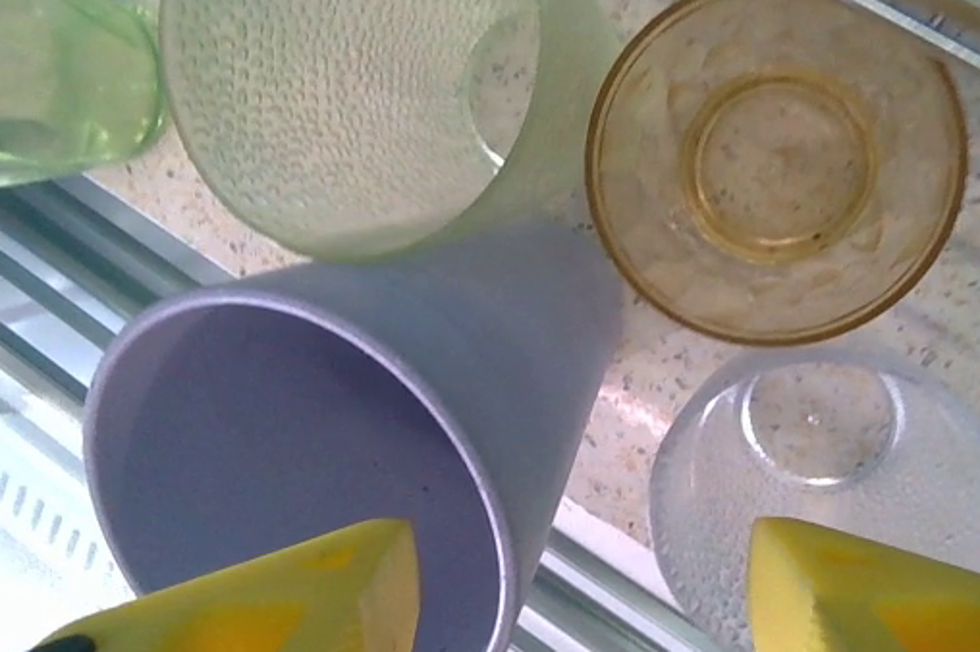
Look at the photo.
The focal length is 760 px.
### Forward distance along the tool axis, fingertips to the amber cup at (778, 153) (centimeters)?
14.6

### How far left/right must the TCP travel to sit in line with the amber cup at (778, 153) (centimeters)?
right: 5.9

